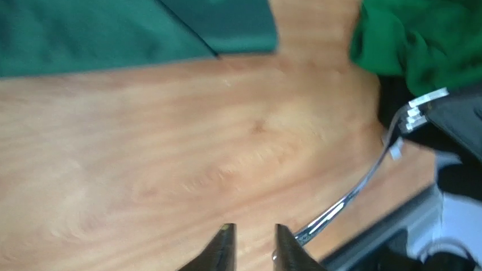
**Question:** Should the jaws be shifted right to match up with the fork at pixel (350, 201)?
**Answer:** Yes

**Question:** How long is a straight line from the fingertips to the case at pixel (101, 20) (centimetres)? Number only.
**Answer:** 18.2

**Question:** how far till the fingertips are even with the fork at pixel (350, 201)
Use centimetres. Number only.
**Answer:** 25.1

